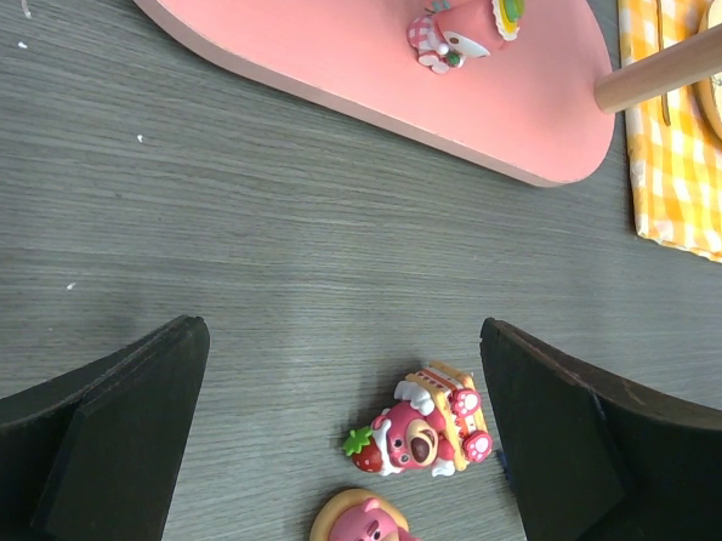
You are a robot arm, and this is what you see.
Camera-to-bottom tier near (505,98) range? No need to be exact. Answer in a sentence.
=> The estimated depth of the bottom tier near (505,98) from the camera is 31 centimeters.
Range to the spot at (488,500)? No need to be exact. Answer in a sentence.
=> Judging by eye, the spot at (488,500) is 31 centimeters from the camera.
how far away is the bottom tier near (505,98) from the round pink bear near (363,536)
No need to be exact. Answer in a sentence.
=> The round pink bear near (363,536) and the bottom tier near (505,98) are 27 centimeters apart.
How far back from the lens is the round pink bear near (363,536)? No need to be exact. Answer in a sentence.
=> The z-distance from the camera to the round pink bear near (363,536) is 22 centimeters.
Give me the depth of the strawberry bear near (424,422). No need to be exact. Answer in a sentence.
=> The strawberry bear near (424,422) has a depth from the camera of 25 centimeters.
Estimate the distance between the camera and the spot at (320,478). No need to be exact. Answer in a sentence.
=> The distance from the camera to the spot at (320,478) is 25 centimeters.
